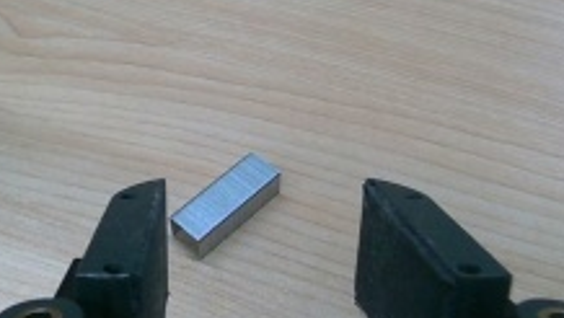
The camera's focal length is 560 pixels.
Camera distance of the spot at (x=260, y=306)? 15.3 centimeters
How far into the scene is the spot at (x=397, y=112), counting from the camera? 20.5 centimeters
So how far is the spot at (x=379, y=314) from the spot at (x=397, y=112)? 11.9 centimeters
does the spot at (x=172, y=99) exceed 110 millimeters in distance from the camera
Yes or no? Yes
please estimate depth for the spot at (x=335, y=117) 20.2 centimeters
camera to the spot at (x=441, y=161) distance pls 19.1 centimeters
